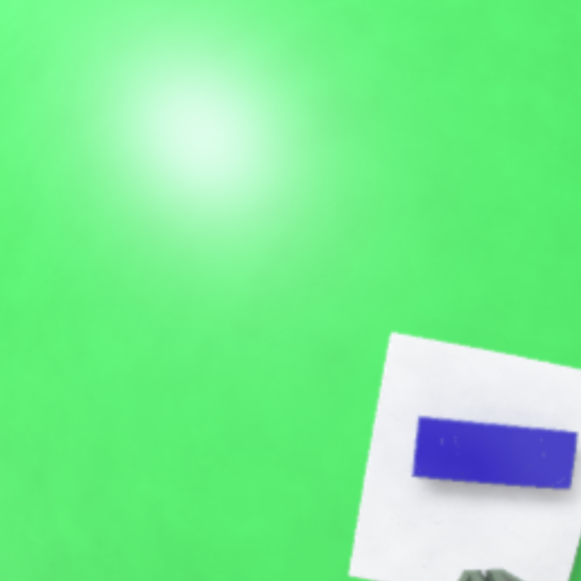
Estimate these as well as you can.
(1) How far does the camera sit from the box @ x=466, y=516? Measure in centimetres. Roughly is fine.
Solution: Close to 20 centimeters.
(2) Please tell me whether the spot at x=84, y=191 or the spot at x=496, y=394 is farther from the camera.
Solution: The more distant is the spot at x=84, y=191.
(3) Less than 40 centimeters between the lens and the block @ x=493, y=453? Yes or no?
Solution: yes
(4) Distance of the spot at x=498, y=127 from the lens? Measure in centimetres. Roughly is fine.
Solution: The depth is 27 centimeters.
